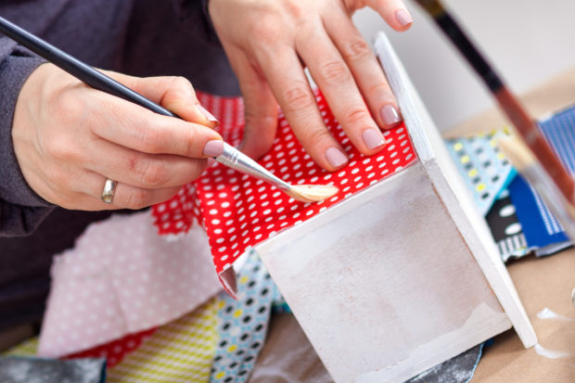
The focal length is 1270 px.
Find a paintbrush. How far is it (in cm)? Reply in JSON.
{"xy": [112, 87], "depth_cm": 55.3}
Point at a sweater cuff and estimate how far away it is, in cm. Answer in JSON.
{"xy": [0, 132], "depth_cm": 58.7}
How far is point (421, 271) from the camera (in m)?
0.566
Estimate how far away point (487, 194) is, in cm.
67.9
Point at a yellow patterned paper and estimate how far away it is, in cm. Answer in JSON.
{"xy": [173, 367], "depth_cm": 68.2}
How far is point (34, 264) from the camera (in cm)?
76.9
